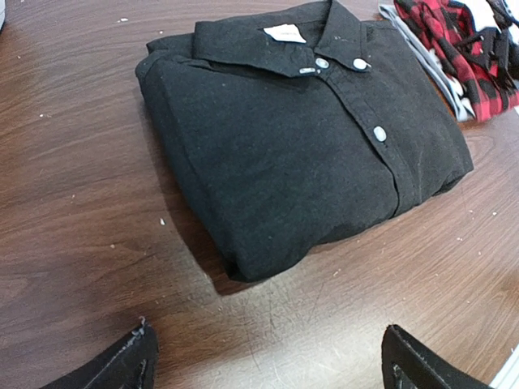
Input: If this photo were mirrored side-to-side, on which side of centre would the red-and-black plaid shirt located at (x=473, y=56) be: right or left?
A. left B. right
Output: A. left
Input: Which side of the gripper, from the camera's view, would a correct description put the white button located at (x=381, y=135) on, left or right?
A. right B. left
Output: A. right
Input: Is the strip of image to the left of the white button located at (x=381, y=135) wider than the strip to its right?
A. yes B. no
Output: A. yes
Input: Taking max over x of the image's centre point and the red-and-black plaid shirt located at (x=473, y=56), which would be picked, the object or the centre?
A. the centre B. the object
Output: B. the object
